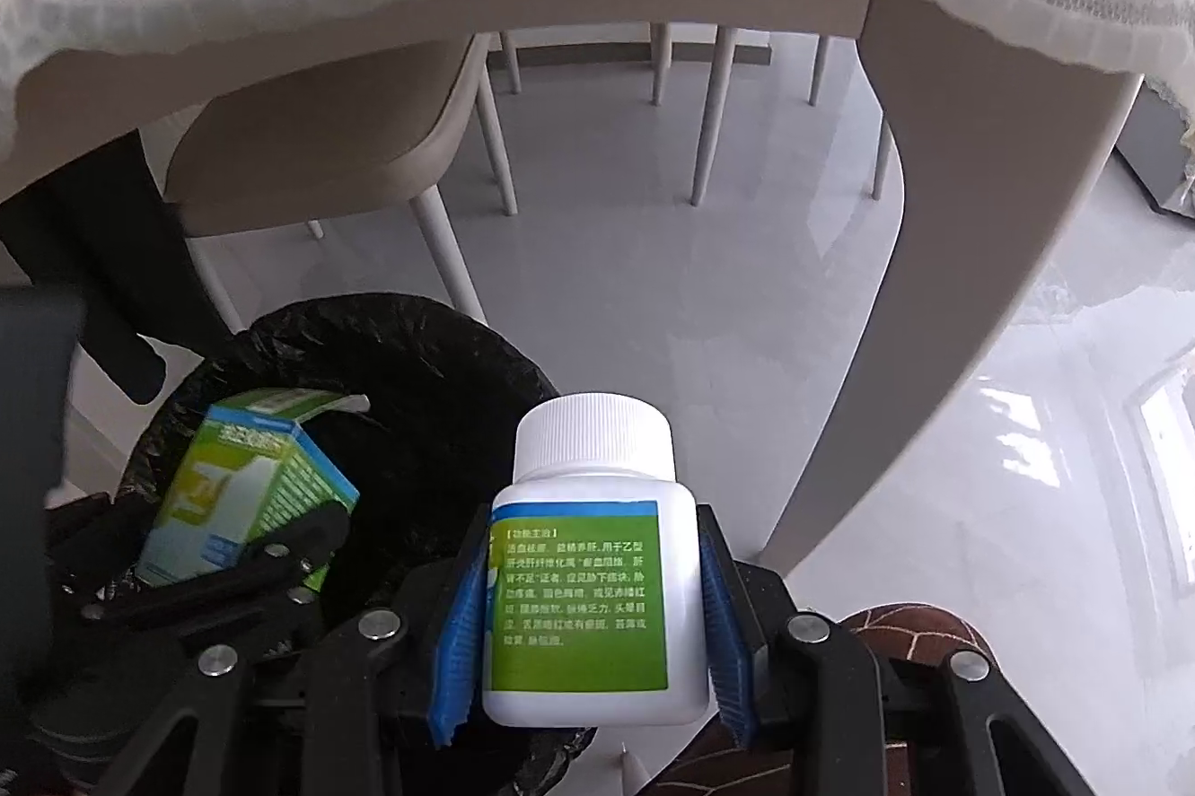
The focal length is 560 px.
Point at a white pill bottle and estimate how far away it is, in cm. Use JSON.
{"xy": [593, 555], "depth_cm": 9.5}
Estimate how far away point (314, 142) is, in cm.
45.9
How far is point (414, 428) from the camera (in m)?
0.332
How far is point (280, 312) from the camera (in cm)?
26.4
